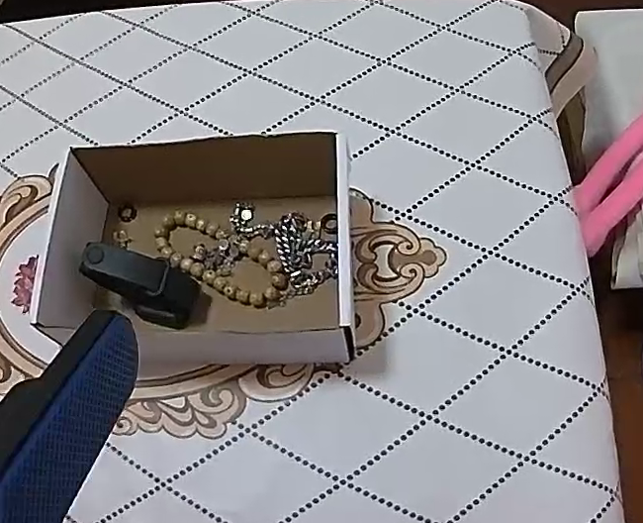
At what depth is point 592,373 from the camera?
0.345m

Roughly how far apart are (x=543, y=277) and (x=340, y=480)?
177 mm

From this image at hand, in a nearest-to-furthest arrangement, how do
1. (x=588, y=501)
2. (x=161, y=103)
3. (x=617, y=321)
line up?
(x=588, y=501) → (x=161, y=103) → (x=617, y=321)

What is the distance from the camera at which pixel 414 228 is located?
15.57 inches

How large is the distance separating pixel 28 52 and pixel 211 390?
35.5 centimetres

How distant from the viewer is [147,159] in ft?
1.208

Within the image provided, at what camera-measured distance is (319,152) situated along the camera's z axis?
0.364m

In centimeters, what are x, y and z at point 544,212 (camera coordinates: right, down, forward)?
(14.9, -3.0, 39.1)

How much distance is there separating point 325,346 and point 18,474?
0.844 feet

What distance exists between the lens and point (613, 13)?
749 mm

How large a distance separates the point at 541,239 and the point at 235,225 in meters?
0.201

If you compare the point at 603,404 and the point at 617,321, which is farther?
the point at 617,321

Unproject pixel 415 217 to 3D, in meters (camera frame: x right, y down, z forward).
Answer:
(0.062, -0.029, 0.398)

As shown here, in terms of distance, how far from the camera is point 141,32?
0.489m

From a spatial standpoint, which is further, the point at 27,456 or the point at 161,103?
the point at 161,103

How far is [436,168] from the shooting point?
411 mm

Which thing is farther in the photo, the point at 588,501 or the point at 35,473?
the point at 588,501

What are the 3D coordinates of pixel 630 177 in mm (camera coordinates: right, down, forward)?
(361, -88, 647)

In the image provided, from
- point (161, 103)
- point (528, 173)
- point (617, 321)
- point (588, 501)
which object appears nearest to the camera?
point (588, 501)

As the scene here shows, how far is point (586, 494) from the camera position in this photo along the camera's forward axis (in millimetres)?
316

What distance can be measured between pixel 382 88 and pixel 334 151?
11.0 centimetres

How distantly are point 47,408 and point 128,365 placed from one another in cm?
2.6

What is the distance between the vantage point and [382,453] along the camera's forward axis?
0.341 meters
